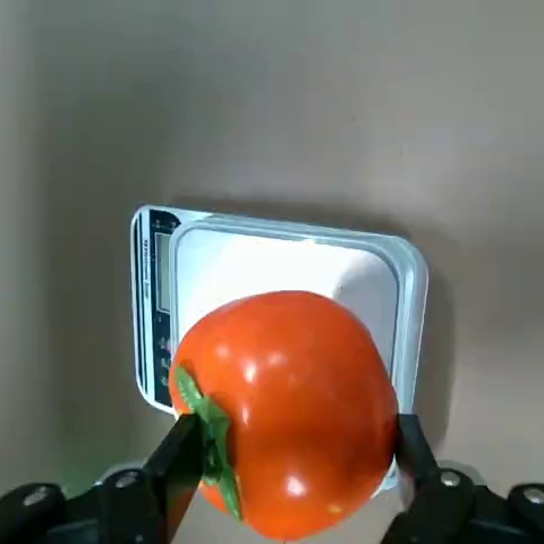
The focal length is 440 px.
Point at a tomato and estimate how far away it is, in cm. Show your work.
Pixel: (285, 359)
Edges: (231, 304), (356, 509)
Size in the image = sqrt((356 - 231)^2 + (509 - 304)^2) = 240 px
True size ≈ 7.5 cm
Distance from the camera = focal length * true size / size in the image = 440 * 7.5 / 240 = 13.8 cm
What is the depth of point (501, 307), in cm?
22.1
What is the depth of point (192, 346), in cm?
14.4
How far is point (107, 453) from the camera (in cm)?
38.4
